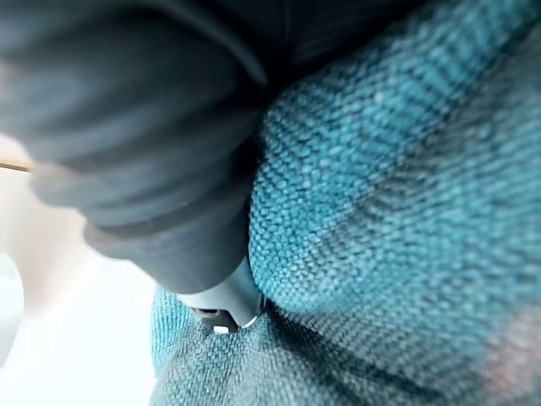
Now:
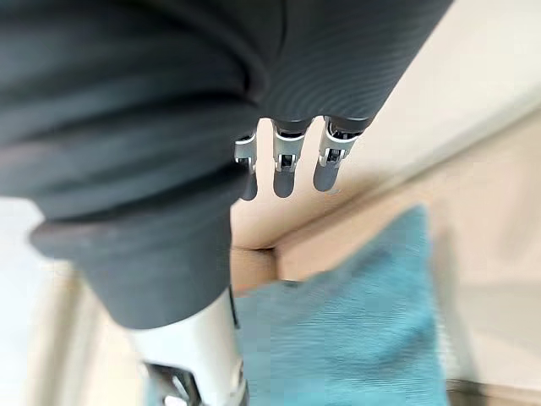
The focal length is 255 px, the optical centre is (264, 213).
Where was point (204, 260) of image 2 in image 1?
on the gripper
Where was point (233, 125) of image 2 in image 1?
on the gripper
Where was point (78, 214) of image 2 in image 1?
on the gripper
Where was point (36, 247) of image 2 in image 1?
on the gripper
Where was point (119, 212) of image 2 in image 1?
on the gripper
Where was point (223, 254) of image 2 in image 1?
on the gripper
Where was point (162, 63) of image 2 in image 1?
on the gripper
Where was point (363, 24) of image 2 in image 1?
on the gripper
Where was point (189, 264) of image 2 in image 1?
on the gripper
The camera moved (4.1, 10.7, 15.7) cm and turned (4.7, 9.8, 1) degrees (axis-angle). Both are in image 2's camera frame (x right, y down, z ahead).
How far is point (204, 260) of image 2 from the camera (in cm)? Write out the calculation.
Same point in image 1: it moves with the camera, so can't triangulate
Depth by eye ≈ 6.3 cm
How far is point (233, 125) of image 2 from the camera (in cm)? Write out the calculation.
Same point in image 1: it moves with the camera, so can't triangulate
Depth by eye ≈ 5.8 cm
